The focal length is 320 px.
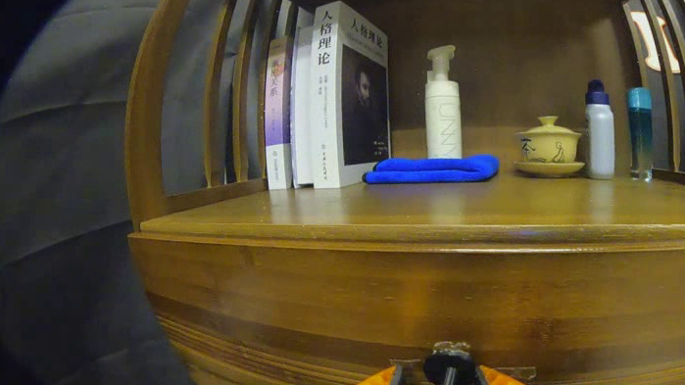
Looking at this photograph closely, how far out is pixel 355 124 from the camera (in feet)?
1.26

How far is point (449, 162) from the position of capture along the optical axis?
31.9 centimetres

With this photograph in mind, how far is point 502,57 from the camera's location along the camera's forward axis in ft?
1.34

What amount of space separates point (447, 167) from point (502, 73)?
23.6 cm

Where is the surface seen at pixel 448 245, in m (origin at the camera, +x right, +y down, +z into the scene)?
(0.043, 0.025, 0.124)

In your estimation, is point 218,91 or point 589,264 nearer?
point 589,264

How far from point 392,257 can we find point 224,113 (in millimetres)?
314

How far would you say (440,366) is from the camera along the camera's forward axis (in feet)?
0.38

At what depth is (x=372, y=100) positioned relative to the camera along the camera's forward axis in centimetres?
42.7

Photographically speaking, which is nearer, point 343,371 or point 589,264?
point 589,264

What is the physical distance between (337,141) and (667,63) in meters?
0.43

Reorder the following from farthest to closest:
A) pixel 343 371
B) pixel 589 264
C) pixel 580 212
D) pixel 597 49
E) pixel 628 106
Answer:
1. pixel 597 49
2. pixel 628 106
3. pixel 343 371
4. pixel 580 212
5. pixel 589 264

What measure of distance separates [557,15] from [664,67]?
0.683 ft

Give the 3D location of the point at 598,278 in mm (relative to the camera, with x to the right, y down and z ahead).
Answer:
(98, 37, 92)

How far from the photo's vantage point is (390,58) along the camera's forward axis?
0.48m

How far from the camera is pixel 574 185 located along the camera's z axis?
0.23 metres

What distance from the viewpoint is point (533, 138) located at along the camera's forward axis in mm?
307

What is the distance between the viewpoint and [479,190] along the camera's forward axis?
0.24 metres

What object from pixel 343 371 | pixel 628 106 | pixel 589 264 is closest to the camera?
pixel 589 264

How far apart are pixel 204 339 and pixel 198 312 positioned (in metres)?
0.03

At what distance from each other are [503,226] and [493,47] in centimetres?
43.6

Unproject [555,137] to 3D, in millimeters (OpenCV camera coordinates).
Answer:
(222, -77, 289)

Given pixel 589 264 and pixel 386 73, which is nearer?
pixel 589 264
